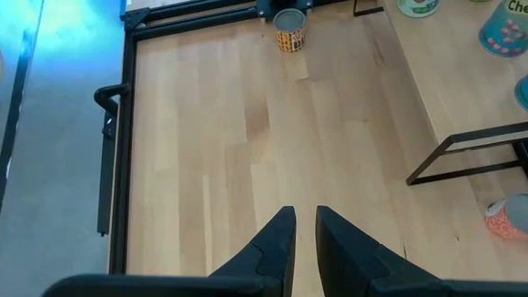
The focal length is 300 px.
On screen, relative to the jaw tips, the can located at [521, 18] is higher.
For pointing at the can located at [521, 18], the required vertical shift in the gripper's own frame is up.
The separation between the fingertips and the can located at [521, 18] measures 437 mm.
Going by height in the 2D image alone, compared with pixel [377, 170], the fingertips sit lower.
